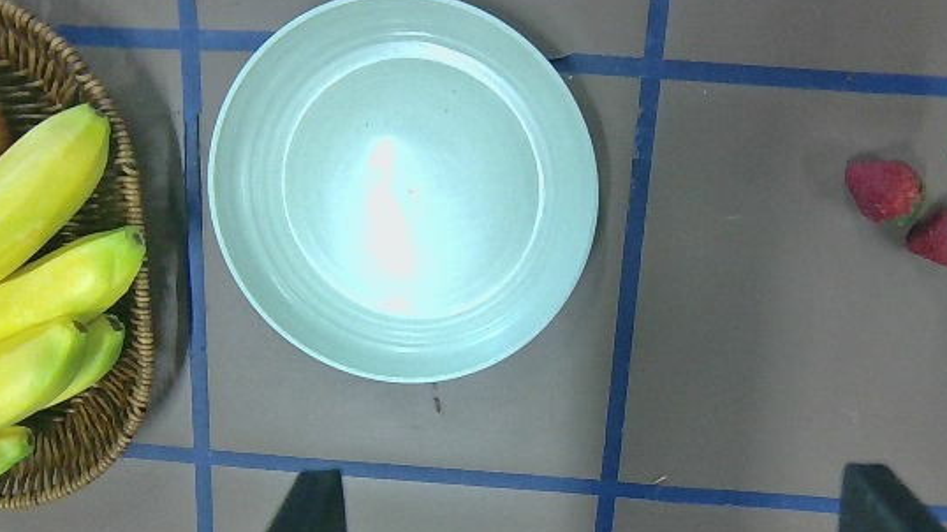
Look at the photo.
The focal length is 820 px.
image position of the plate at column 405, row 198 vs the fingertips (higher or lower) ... higher
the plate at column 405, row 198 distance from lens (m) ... 0.43
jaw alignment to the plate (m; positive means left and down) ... 0.08, -0.03
